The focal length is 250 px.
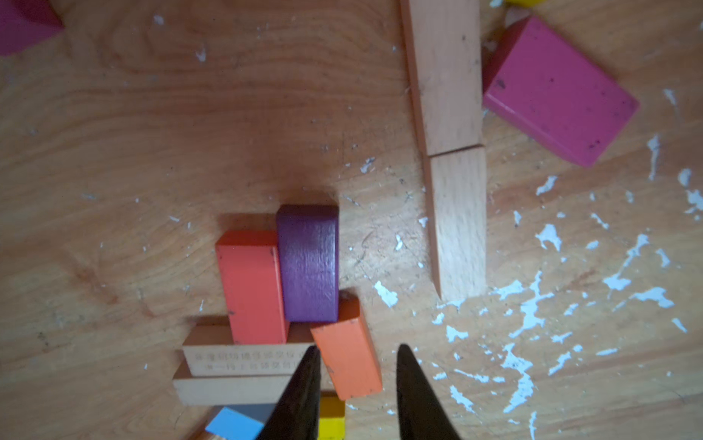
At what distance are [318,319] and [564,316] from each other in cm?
15.8

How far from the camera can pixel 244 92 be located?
11.0 cm

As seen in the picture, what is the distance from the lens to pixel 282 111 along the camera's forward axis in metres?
0.113

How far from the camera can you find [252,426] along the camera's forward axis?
179mm

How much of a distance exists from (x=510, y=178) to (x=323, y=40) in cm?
10.8

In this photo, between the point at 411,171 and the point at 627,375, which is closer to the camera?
the point at 411,171

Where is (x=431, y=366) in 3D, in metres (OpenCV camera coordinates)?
(0.056, 0.095, 0.177)

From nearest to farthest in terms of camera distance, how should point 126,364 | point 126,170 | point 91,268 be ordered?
1. point 126,170
2. point 91,268
3. point 126,364

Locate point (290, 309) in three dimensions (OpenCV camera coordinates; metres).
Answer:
(-0.033, 0.045, 0.140)

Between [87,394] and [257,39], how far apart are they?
24.7 centimetres

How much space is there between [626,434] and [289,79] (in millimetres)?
364

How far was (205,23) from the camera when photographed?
101 mm

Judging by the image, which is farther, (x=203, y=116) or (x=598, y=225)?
(x=598, y=225)

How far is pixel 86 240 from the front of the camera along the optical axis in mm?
137

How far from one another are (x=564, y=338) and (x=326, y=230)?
0.583 ft

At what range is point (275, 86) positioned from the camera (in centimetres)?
10.9

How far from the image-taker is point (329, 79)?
0.109 m

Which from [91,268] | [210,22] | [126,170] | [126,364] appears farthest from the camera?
[126,364]

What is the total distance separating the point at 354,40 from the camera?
10.4 centimetres

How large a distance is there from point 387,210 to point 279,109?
0.069m

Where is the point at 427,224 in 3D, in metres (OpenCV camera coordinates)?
(0.041, 0.002, 0.136)

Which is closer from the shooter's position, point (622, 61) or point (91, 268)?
point (622, 61)

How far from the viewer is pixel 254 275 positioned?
0.428 ft
